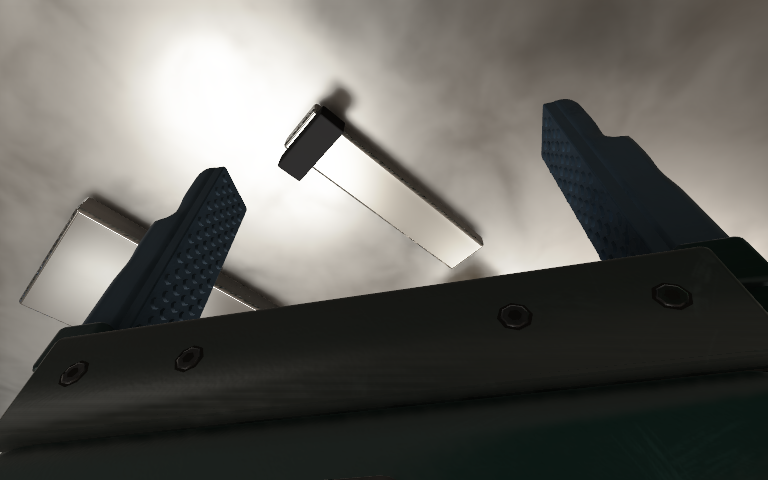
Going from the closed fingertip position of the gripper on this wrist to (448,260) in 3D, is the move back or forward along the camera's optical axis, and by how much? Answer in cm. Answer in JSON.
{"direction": "forward", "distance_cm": 13.7}

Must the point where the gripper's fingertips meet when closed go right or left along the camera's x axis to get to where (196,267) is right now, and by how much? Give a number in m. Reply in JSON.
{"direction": "left", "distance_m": 0.054}

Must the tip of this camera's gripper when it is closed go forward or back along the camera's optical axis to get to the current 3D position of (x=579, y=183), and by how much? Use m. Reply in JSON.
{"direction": "back", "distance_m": 0.036}

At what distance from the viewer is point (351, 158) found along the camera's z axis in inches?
9.38

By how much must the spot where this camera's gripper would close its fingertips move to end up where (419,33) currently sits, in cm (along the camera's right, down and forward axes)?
(1.8, -7.3, 5.6)

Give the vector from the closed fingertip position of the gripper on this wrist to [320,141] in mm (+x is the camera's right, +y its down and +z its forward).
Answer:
(-32, -23, 69)

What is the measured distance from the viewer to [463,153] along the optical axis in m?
0.25

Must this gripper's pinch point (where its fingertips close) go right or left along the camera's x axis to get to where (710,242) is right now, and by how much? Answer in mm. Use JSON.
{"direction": "right", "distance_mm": 60}

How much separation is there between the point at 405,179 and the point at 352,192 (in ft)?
0.11

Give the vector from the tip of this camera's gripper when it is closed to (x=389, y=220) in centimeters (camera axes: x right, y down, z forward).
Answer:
(0.4, 1.6, 11.6)

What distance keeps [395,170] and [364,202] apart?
0.091 ft

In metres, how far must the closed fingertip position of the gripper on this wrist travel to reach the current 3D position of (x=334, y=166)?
0.10

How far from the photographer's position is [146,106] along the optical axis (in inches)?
9.05

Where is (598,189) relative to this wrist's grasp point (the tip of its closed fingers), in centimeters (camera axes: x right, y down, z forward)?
(5.2, 1.6, -4.9)

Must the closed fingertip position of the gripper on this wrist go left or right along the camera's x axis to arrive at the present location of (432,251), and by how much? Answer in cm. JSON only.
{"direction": "right", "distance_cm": 3.3}

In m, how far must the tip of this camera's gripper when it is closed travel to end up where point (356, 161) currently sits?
0.09

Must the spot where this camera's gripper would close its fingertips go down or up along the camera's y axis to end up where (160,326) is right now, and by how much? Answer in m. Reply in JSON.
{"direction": "down", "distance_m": 0.043}

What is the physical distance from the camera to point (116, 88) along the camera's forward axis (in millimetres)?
224

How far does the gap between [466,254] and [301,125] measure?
0.444ft

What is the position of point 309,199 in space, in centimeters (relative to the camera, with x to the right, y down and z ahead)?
(-4.7, -2.6, 26.8)
